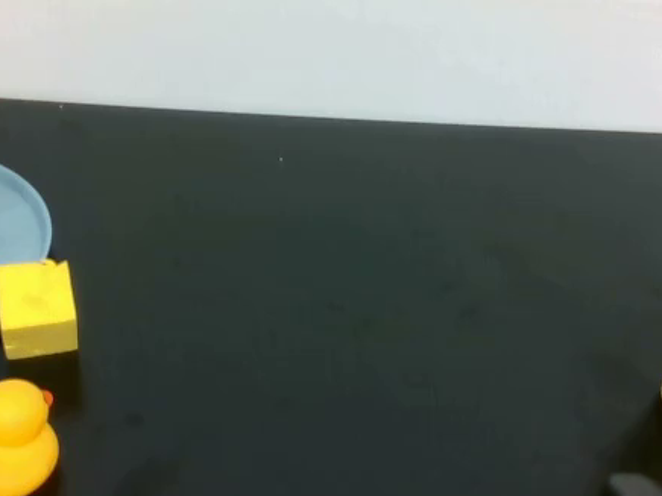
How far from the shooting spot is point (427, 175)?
502 mm

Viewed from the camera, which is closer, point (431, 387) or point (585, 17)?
point (431, 387)

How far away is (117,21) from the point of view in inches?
19.36

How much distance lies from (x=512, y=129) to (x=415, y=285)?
6.29 inches

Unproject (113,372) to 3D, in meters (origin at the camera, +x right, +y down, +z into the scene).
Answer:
(-0.088, 0.051, 0.367)

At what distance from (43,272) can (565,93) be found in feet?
1.053

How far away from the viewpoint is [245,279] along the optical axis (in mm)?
419

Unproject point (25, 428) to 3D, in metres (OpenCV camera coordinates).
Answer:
(-0.107, 0.063, 0.315)

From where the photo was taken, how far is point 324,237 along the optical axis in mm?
450

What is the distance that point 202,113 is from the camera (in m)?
0.520

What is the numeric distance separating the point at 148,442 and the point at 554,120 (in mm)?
325

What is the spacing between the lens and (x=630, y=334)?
42.5 cm

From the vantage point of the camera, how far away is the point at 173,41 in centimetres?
50.1

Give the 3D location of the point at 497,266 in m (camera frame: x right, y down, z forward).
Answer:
(0.081, 0.009, 0.450)

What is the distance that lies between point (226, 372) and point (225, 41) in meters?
0.209

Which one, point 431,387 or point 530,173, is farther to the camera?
point 530,173

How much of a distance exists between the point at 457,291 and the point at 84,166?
0.656 feet

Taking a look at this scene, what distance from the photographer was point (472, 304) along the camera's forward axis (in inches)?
16.78

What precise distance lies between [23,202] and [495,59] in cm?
26.8

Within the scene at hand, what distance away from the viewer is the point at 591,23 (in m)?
0.516
